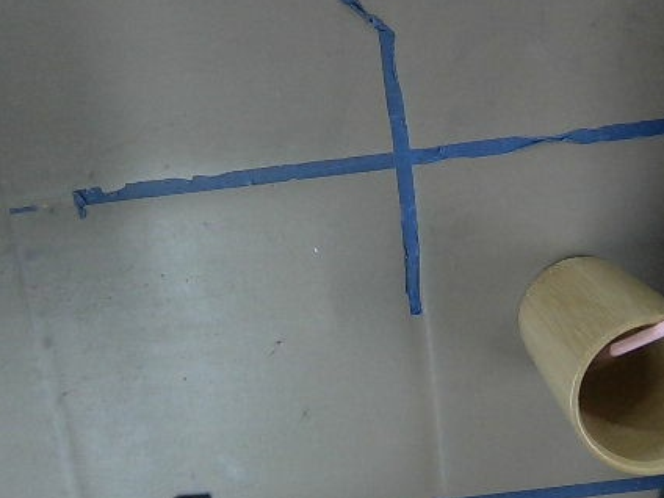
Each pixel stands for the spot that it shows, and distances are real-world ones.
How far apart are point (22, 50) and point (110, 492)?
0.963 ft

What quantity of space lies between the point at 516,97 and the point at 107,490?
376mm

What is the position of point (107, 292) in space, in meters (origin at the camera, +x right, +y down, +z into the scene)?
(-0.144, 0.028, 0.477)

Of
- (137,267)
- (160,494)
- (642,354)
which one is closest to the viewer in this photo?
(642,354)

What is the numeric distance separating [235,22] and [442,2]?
0.12 meters

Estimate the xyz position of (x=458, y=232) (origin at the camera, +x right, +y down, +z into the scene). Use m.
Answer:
(0.080, -0.010, 0.453)

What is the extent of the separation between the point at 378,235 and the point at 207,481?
0.21 metres

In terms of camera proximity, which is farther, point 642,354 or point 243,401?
point 243,401

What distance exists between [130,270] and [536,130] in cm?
27.0

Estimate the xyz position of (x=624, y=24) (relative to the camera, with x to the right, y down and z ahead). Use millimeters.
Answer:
(174, -135, 420)

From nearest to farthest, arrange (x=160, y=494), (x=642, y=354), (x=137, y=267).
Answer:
(x=642, y=354) < (x=137, y=267) < (x=160, y=494)

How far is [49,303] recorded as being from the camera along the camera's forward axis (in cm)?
48.1

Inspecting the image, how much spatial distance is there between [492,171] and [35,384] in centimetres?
32.9

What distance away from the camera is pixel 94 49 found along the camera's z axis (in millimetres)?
446

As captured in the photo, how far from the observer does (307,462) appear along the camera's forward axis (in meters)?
0.49

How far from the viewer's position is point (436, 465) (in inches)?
19.15

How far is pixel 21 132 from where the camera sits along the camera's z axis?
18.08 inches

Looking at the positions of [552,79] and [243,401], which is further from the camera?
[243,401]

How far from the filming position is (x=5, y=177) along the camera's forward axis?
1.529 feet

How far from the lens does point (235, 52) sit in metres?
0.44

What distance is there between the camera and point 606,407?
0.41 metres

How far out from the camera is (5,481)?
51.0 cm

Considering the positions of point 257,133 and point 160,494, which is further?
point 160,494
